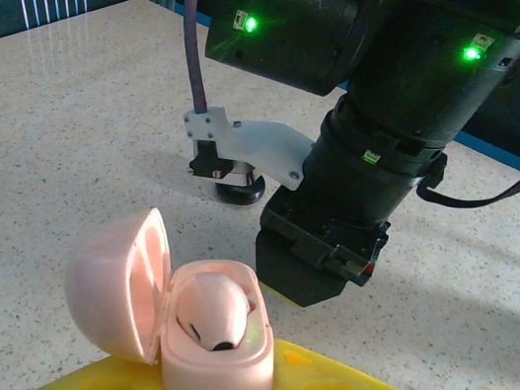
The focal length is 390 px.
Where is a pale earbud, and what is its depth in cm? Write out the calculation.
Location: (211, 304)
Edge pixels: (213, 273), (213, 350)
Size in the image = 350 - 273 = 77 px
Physical size: about 1.4 cm
Distance from the camera = focal length * physical size / size in the image = 390 * 1.4 / 77 = 7.1 cm
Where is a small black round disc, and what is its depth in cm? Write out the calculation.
Location: (234, 195)
Edge pixels: (219, 196), (265, 189)
Size in the image = sqrt((265 - 219)^2 + (196 - 189)^2) = 47 px
Physical size: about 4.5 cm
Distance from the camera = focal length * physical size / size in the image = 390 * 4.5 / 47 = 37.3 cm
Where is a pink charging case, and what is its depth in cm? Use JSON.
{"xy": [124, 290], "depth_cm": 6.0}
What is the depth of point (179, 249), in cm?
32.8
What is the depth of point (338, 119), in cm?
19.0
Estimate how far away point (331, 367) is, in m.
0.07
